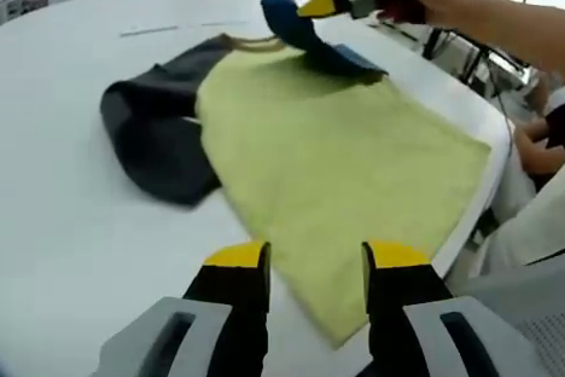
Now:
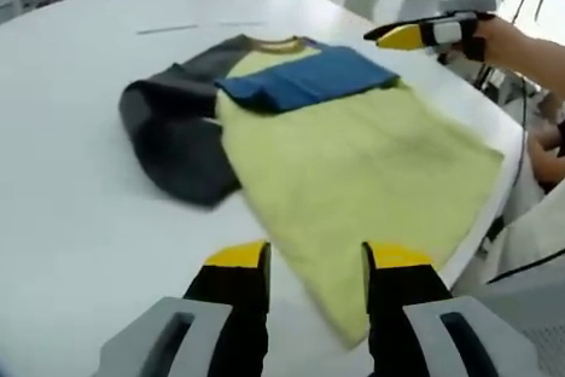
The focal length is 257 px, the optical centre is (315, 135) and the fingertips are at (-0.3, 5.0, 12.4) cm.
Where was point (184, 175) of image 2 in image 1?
[165, 175]
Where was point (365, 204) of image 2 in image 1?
[348, 201]
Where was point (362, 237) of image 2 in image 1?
[349, 234]
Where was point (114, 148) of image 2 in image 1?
[96, 150]
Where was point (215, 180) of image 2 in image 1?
[195, 179]
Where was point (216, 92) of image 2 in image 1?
[196, 91]
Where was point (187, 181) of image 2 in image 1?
[168, 181]
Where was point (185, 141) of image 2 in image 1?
[165, 141]
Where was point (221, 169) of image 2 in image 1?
[201, 168]
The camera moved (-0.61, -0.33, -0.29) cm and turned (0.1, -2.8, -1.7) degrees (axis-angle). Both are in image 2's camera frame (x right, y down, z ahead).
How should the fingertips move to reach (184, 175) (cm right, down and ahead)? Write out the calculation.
In image 1: (165, 175)
Lens distortion: too large to triangulate
Depth by eye ≈ 18.3 cm
Right of the camera ≈ -10.4 cm
Down from the camera ≈ 3.2 cm
From the fingertips = (right, down, depth) − fingertips = (-10.4, 3.2, 18.3) − (-0.3, 5.0, 12.4) = (-10.1, -1.8, 5.9) cm
Between the fingers? no
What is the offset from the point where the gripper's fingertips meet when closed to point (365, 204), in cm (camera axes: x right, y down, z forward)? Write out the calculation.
In image 1: (348, 201)
Lens distortion: small
Without the rotation = (348, 201) rotated by (-0.1, 2.8, 1.7) degrees = (359, 203)
Disparity in x = 359 − 365 = -6 px, too small to triangulate
Depth by eye ≈ 22.0 cm
Right of the camera ≈ 4.4 cm
Down from the camera ≈ 6.2 cm
From the fingertips = (right, down, depth) − fingertips = (4.4, 6.2, 22.0) − (-0.3, 5.0, 12.4) = (4.7, 1.2, 9.6) cm
Between the fingers? no
